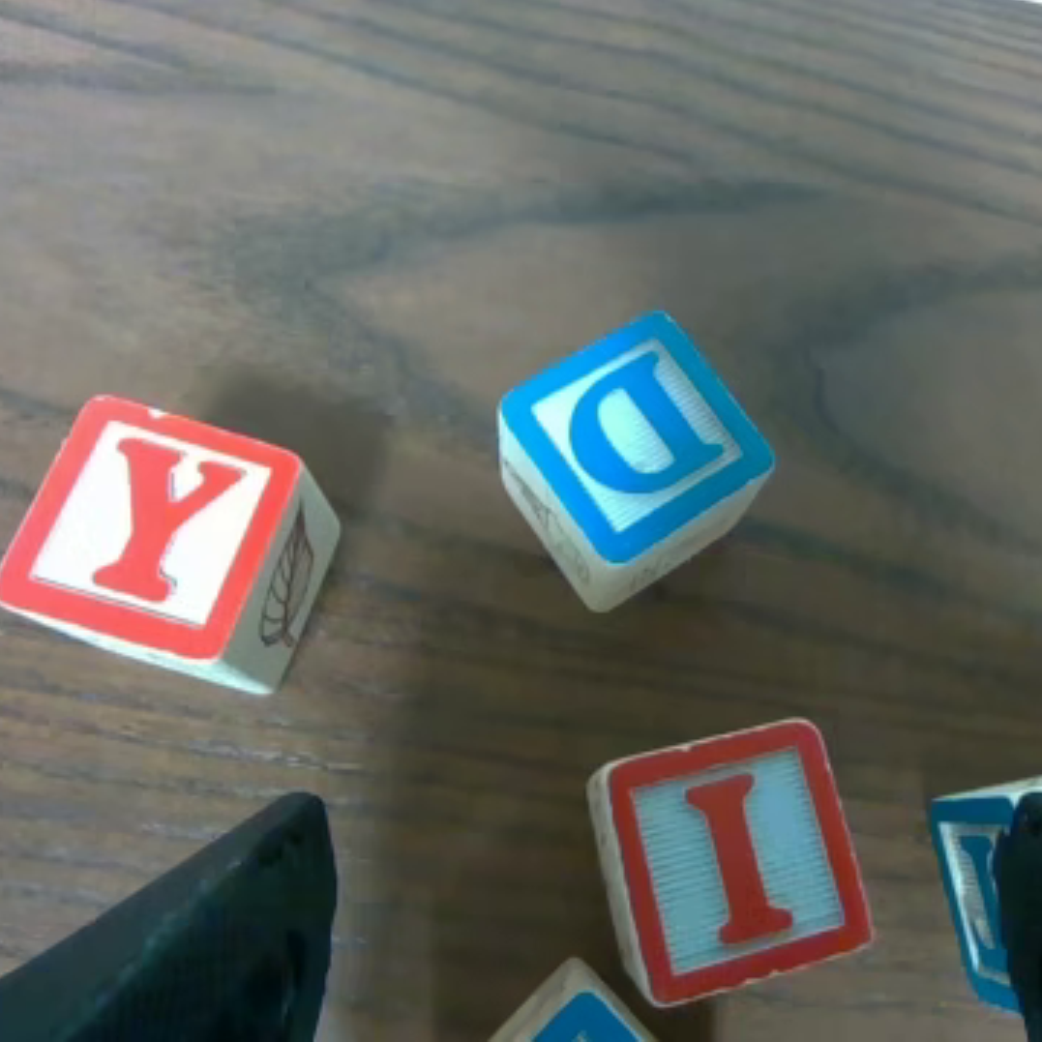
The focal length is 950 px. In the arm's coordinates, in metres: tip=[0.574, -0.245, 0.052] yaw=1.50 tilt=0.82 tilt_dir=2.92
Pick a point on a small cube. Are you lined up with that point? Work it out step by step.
Small cube: at (721, 822)
Spot straight below the gripper: (625, 855)
Gap right in the picture ≈ 0.012 m
Gap up in the picture ≈ 0.004 m
Picture right, in the arm's axes = (cos(yaw), sin(yaw)) = (cos(1.50), sin(1.50)) = (0.071, 0.997)
Picture up, in the arm's axes = (-sin(yaw), cos(yaw)) = (-0.997, 0.071)
Move = gap right * picture right + gap up * picture up = 0.012 * (0.071, 0.997) + 0.004 * (-0.997, 0.071) = (-0.003, 0.012) m
Target = tip + move = (0.574, -0.245) + (-0.003, 0.012) = (0.571, -0.233) m
Length of the move = sqrt((-0.003)^2 + 0.012^2) = 0.012 m
Lined up (within 0.02 m)? 0.012 < 0.02, so yes
